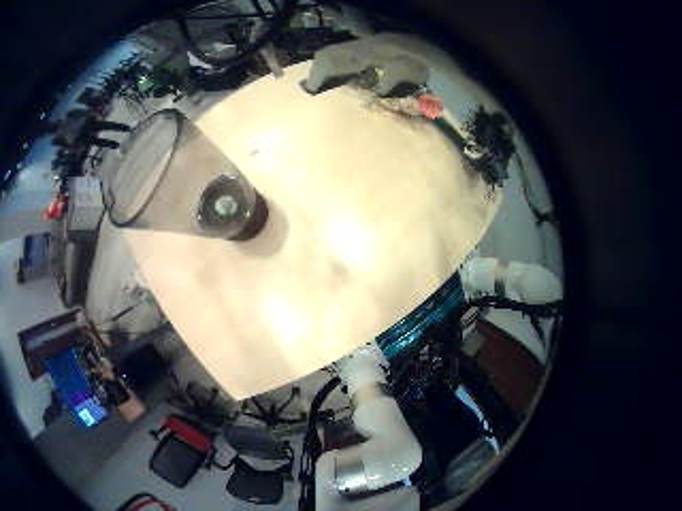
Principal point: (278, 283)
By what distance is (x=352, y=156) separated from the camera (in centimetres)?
26.2

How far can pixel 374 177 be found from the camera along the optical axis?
10.36 inches

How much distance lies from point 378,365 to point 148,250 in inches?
28.81

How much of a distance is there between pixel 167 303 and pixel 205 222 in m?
0.370

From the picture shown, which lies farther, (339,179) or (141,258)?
(141,258)

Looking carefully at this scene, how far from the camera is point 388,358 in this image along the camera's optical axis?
0.389m

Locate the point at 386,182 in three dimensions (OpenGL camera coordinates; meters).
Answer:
(0.231, 0.216, -0.259)

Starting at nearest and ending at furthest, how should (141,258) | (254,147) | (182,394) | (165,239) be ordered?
1. (254,147)
2. (165,239)
3. (141,258)
4. (182,394)

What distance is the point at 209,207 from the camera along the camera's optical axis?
14.9 cm

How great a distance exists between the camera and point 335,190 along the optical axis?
0.935 ft

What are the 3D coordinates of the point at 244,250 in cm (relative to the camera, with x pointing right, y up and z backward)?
(-7.4, 7.3, -34.1)

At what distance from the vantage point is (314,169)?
28.4cm

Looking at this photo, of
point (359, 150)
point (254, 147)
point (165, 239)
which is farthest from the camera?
point (165, 239)

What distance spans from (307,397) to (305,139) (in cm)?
168.1

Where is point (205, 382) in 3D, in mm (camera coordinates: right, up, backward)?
(-765, -1051, -1427)

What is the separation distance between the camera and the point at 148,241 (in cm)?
38.9

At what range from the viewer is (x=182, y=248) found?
369 mm

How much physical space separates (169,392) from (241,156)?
250.4 cm

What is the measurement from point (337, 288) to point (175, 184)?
0.314m

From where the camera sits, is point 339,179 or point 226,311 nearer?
point 339,179

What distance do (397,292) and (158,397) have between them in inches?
98.21

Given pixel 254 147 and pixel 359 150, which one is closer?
pixel 359 150

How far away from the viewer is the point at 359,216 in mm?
286
